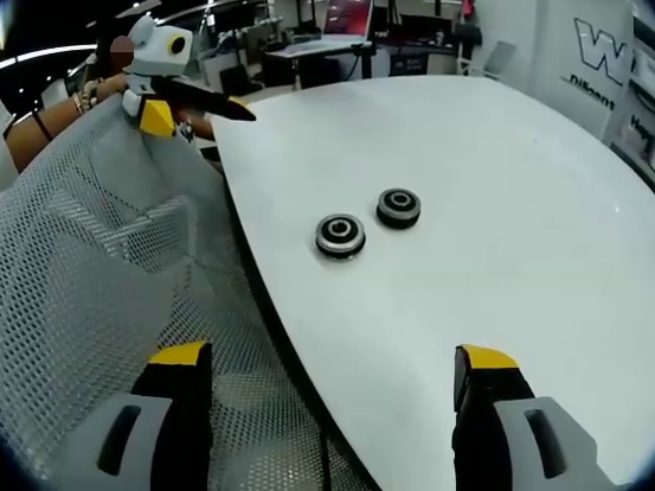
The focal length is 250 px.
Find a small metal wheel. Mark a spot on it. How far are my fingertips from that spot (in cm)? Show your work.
Where the fingertips would meet: at (340, 338), depth ~ 12.5 cm
Small metal wheel: at (339, 235), depth ~ 20.8 cm
Ahead = object depth - fingertip depth = 20.8 - 12.5 = 8.3 cm
Right of the fingertips ~ 0.1 cm
Down from the fingertips ~ -5.2 cm
Straight-line distance = sqrt(ahead**2 + right**2 + down**2) = sqrt(8.3**2 + 0.1**2 + (-5.2)**2) = 9.8 cm
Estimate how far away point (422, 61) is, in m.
1.817
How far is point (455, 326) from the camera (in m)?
0.164
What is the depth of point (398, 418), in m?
0.122
